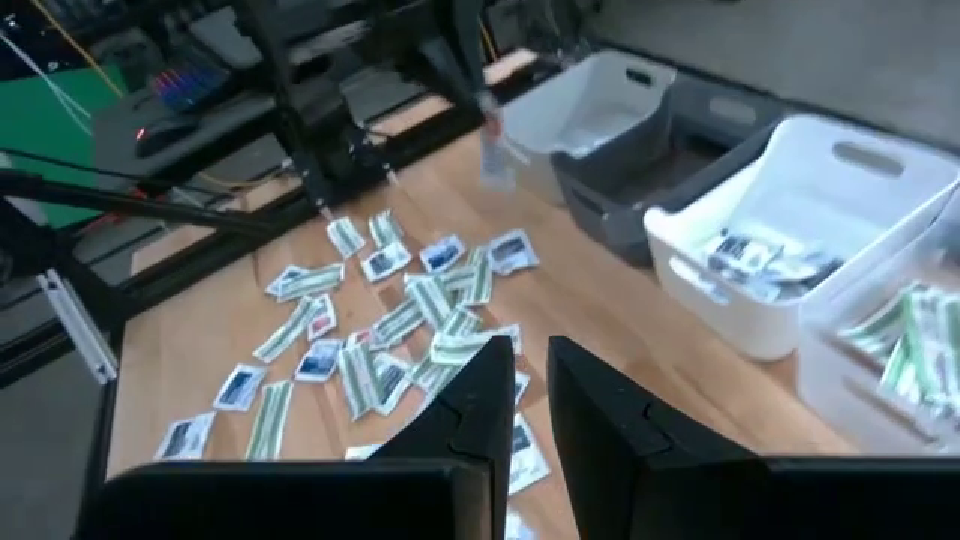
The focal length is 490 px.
**Question:** Gripper pointing at the small packet at [512, 255] with under 50 millimetres of offset from its axis? Reply YES or NO.
**Answer:** NO

**Question:** Would the gripper still be short of the small packet at [512, 255] after advancing 500 millimetres in the direction it points? Reply YES or NO.
**Answer:** NO

